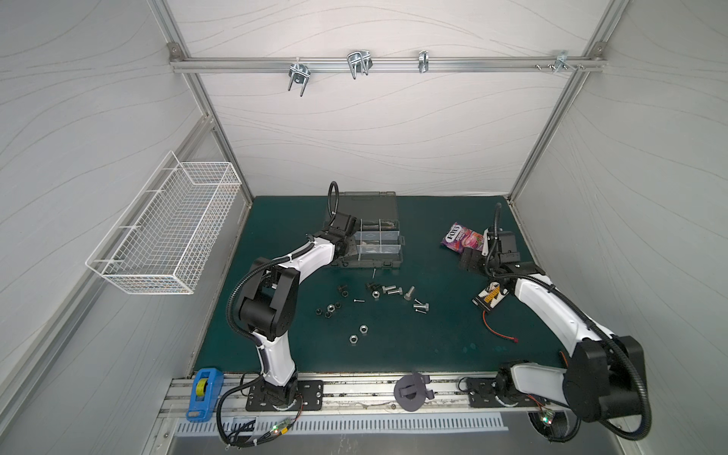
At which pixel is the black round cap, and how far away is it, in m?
(410, 392), 0.739 m
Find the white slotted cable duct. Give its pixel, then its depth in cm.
(193, 427), 70.6 cm
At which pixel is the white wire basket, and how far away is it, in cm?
(165, 239), 70.3 cm
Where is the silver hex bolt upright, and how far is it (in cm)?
(407, 296), 92.7 cm
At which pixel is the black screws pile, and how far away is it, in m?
(372, 285), 0.956 m
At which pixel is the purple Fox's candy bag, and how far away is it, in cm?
(459, 237), 106.8 cm
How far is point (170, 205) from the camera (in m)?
0.740
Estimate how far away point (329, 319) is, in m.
0.894
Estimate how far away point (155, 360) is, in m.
0.719
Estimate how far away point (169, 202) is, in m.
0.735
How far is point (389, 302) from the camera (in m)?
0.931
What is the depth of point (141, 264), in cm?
64.5
